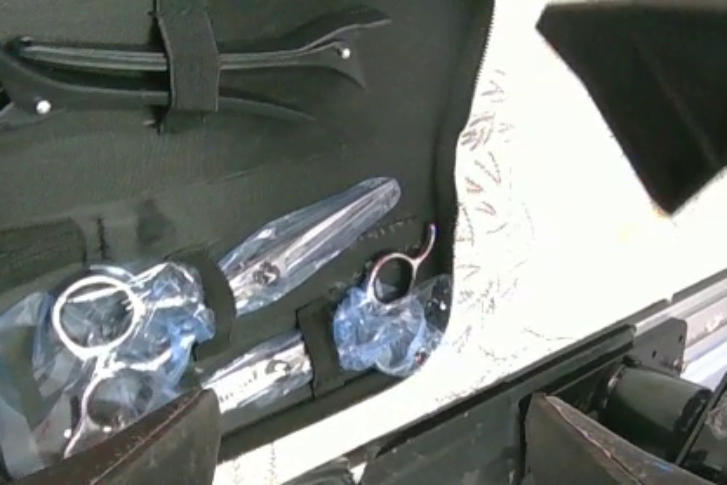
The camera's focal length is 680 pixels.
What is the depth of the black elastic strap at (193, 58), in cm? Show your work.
True size ~ 1.4 cm
Endpoints: (169, 61), (218, 57)
Apparent size = sqrt((218 - 169)**2 + (61 - 57)**2) = 49 px
Depth = focal length * true size / apparent size = 680 * 1.4 / 49 = 19.4 cm
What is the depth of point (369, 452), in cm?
34.2
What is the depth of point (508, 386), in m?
0.41
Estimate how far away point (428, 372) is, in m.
0.35
